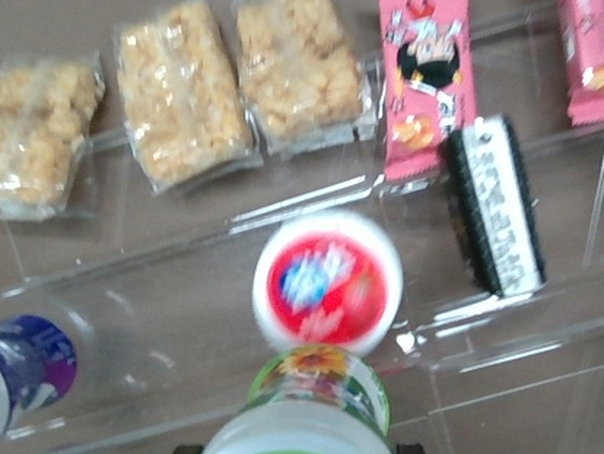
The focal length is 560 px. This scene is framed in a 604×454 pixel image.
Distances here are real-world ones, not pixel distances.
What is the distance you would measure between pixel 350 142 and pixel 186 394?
20.4 cm

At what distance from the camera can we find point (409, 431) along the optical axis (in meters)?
0.368

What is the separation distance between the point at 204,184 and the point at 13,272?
147 mm

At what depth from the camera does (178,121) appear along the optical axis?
344 mm

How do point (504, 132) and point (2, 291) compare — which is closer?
point (504, 132)

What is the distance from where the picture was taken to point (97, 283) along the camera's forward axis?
0.391m

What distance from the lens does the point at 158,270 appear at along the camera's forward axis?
1.268ft

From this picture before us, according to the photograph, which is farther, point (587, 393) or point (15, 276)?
point (15, 276)

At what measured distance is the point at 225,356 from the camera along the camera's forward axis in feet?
1.251

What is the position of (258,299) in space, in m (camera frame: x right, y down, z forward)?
(-0.016, 0.027, 0.210)

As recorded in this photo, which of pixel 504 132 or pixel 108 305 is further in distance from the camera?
pixel 108 305

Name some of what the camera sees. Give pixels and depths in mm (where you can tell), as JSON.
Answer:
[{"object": "clear stepped stand", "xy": [566, 358]}, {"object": "red gum", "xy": [326, 283], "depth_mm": 204}]

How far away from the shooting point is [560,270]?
359mm

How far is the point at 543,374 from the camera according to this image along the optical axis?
1.174 feet

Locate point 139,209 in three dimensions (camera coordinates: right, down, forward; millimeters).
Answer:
(-109, -11, 388)

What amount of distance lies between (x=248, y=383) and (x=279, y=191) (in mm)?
132

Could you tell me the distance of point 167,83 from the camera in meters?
0.355

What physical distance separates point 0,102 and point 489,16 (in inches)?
12.28
